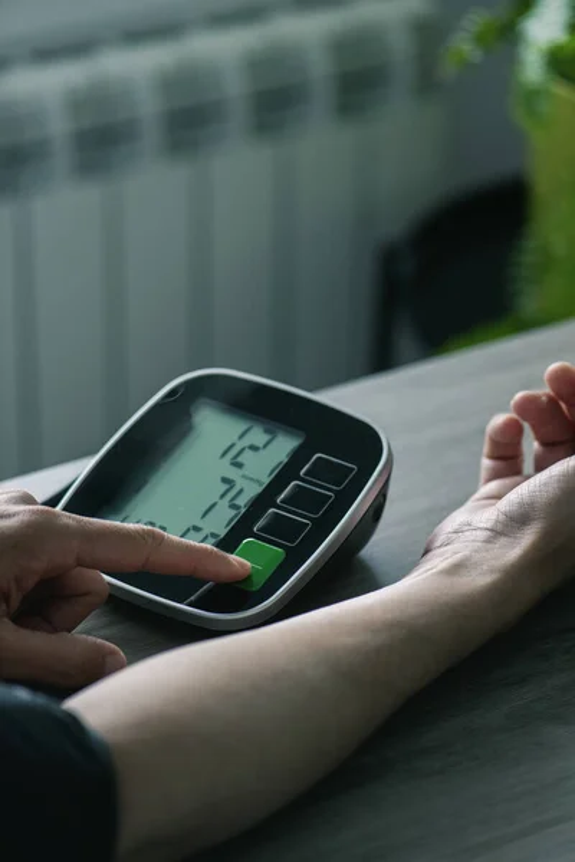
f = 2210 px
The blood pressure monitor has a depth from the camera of 830 millimeters.
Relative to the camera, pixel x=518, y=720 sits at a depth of 758 millimeters.
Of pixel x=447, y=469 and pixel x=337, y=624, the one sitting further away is pixel x=447, y=469.
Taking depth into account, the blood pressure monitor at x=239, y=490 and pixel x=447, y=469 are 109 millimeters apart.
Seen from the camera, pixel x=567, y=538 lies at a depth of 818 millimeters.
